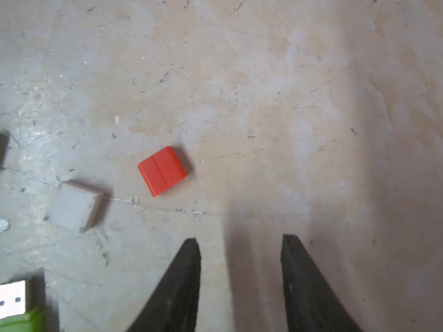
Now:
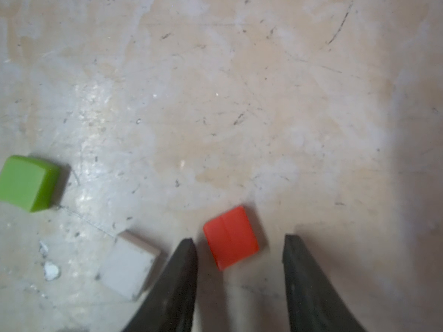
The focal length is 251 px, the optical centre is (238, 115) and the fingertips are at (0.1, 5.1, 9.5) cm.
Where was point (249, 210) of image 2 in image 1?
[178, 150]
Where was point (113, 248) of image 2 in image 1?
[58, 193]
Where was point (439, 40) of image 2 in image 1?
[322, 4]
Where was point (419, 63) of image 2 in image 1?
[307, 23]
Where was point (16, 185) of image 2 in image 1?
out of view
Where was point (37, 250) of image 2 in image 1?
out of view
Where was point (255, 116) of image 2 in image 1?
[178, 74]
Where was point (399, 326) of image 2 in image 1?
[297, 220]
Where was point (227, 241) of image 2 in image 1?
[159, 175]
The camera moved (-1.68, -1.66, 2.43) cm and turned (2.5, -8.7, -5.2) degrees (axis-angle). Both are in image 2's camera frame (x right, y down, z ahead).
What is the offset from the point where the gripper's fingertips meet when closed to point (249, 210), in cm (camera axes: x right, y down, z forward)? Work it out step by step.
Match in image 1: (178, 150)
Lens distortion: small
Corrected for the turn = (178, 150) rotated by (-2.5, 8.7, 5.2) degrees = (214, 156)
Disparity in y = 156 - 210 = -54 px
Pixels from centre = 156 - 115 = 41 px
Depth = (focal length * move down - pixels from centre * move ahead) / disparity = (251 * (-1.66) - 41 * 2.43) / (-54) = (-416.66 - 99.63) / (-54) = -516.29 / (-54) = 9.6 cm
Right of the camera: about 0.4 cm
Down from the camera: about 3.4 cm
Offset = (right, down, depth) - fingertips = (0.4, 3.4, 9.6) - (0.1, 5.1, 9.5) = (0.3, -1.7, 0.1) cm
Between the fingers? maybe
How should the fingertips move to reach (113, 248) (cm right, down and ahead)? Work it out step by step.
Match in image 1: (58, 193)
Lens distortion: small
Corrected for the turn = (58, 193) rotated by (-2.5, 8.7, 5.2) degrees = (103, 184)
Disparity in y = 184 - 248 = -64 px
Pixels from centre = 184 - 115 = 69 px
Depth = (focal length * move down - pixels from centre * move ahead) / disparity = (251 * (-1.66) - 69 * 2.43) / (-64) = (-416.66 - 167.67) / (-64) = -584.33 / (-64) = 9.1 cm
Right of the camera: about -4.6 cm
Down from the camera: about 4.5 cm
Offset = (right, down, depth) - fingertips = (-4.6, 4.5, 9.1) - (0.1, 5.1, 9.5) = (-4.7, -0.6, -0.4) cm
Between the fingers? maybe
